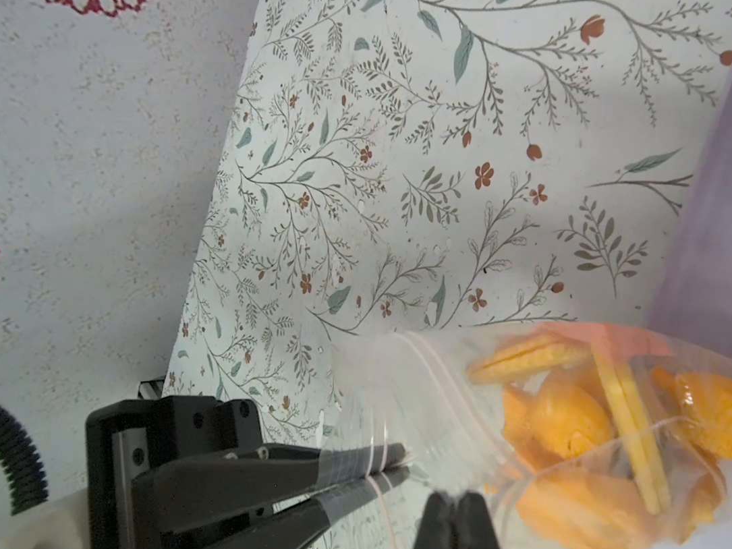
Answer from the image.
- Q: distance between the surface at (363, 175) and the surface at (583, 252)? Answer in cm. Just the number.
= 21.0
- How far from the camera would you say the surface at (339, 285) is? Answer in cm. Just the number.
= 40.7
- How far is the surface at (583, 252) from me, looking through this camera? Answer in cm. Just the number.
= 24.1
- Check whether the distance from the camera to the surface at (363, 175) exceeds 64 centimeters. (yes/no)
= No.
